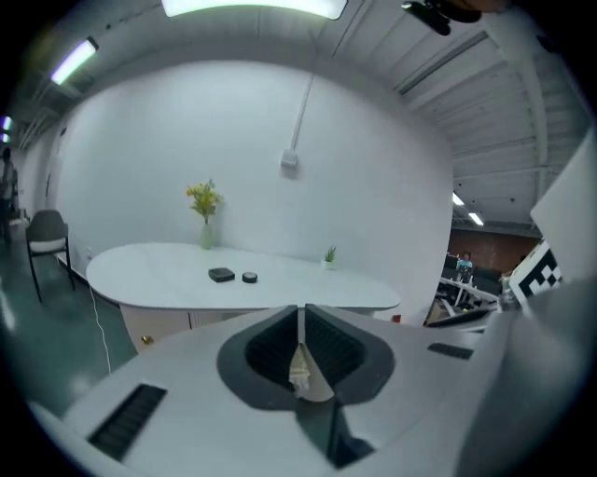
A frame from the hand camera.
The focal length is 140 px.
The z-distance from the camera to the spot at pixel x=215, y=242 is seventy-two centimetres.
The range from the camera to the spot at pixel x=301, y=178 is seventy-five centimetres.
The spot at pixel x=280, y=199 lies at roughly seventy-five centimetres from the camera.
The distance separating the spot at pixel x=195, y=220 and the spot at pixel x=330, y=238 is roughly seventy-nine centimetres.
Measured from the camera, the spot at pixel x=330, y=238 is eighty-four centimetres away.
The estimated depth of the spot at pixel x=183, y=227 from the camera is sixty-seven centimetres.
